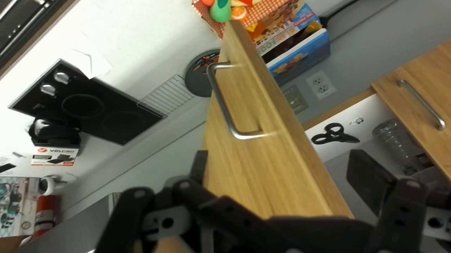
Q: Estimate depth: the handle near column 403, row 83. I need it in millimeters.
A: 465 millimeters
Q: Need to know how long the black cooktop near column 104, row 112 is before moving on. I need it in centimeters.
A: 48.3 centimeters
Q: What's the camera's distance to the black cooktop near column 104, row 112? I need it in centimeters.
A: 106.3 centimeters
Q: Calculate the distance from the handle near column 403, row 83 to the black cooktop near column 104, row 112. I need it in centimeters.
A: 101.7 centimeters
